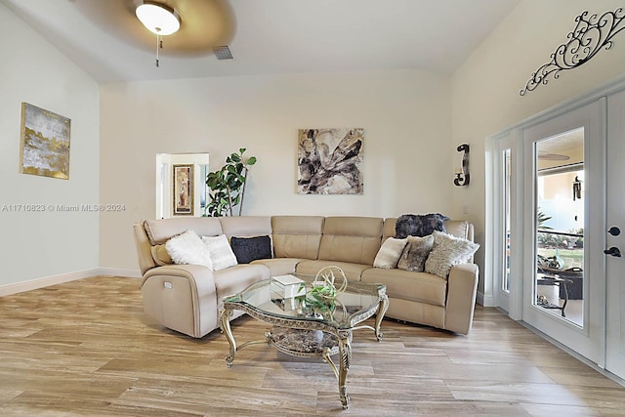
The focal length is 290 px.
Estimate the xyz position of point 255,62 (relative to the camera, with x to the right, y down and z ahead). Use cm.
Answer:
(-82, -210, 422)

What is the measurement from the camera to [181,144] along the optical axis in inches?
189

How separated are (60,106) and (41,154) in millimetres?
799

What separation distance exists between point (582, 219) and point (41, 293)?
5967 millimetres

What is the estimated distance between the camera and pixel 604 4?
2.01 metres

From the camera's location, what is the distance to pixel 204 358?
88.0 inches

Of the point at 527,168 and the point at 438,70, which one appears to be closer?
the point at 527,168

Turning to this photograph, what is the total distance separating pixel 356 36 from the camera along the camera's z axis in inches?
140

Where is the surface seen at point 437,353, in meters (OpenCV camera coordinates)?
(0.99, 1.15, 2.34)

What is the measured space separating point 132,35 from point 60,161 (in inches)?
87.3

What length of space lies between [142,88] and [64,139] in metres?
1.39

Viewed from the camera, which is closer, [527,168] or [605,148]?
[605,148]

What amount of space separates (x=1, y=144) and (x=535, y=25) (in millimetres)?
6103

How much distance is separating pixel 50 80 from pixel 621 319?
6.81 metres

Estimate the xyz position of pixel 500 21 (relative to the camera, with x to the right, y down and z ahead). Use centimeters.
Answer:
(200, -199, 314)

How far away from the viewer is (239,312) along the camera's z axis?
9.94ft

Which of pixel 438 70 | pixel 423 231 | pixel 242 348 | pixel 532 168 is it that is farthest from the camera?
pixel 438 70

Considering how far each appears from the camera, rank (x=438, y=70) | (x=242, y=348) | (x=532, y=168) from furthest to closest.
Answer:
1. (x=438, y=70)
2. (x=532, y=168)
3. (x=242, y=348)

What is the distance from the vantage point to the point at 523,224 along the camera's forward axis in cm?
293

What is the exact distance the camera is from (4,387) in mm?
1857

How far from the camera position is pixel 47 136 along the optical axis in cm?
427

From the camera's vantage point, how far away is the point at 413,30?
3.40 m

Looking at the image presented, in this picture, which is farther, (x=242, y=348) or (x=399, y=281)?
(x=399, y=281)
